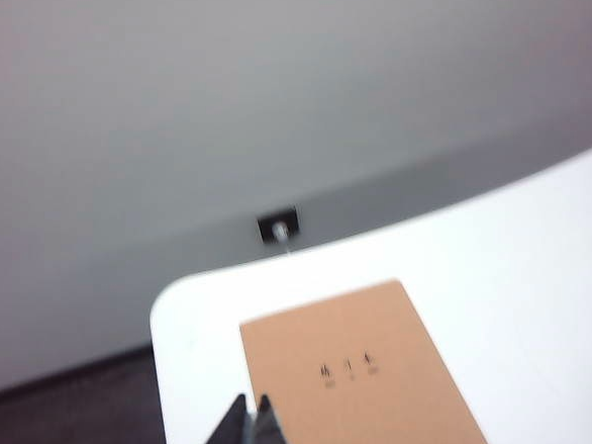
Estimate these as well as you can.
Q1. How far from the camera would you say point (120, 286) is? Report lengths in cm.
A1. 99.6 cm

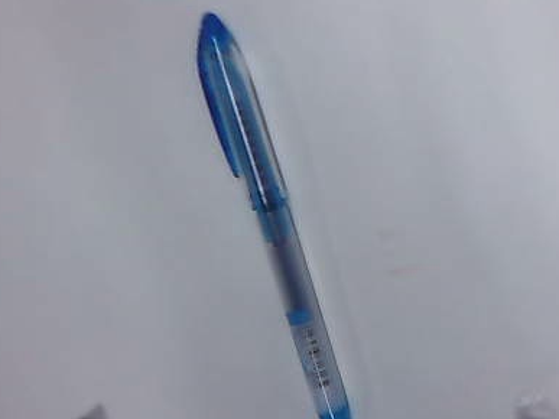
Q2. How far from the camera would you say the pen at pixel (275, 229) is? Report lengths in cm.
A2. 22.2 cm

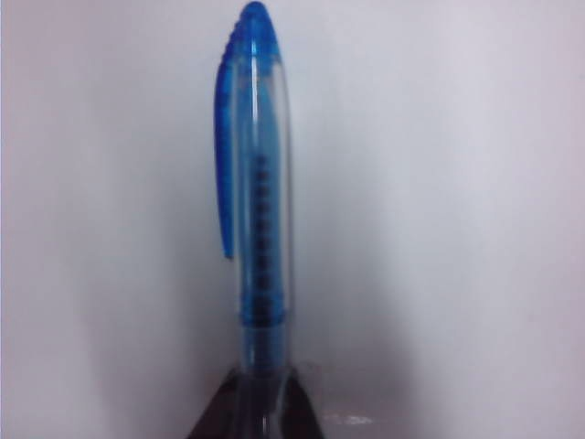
Q3. How far from the camera would you say the blue pen at pixel (256, 210) is? Report lengths in cm.
A3. 9.3 cm

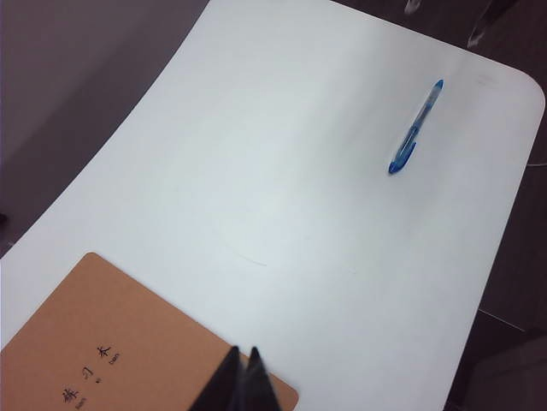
Q4. How far from the camera would you say the notebook at pixel (129, 338) is? Report lengths in cm.
A4. 36.4 cm

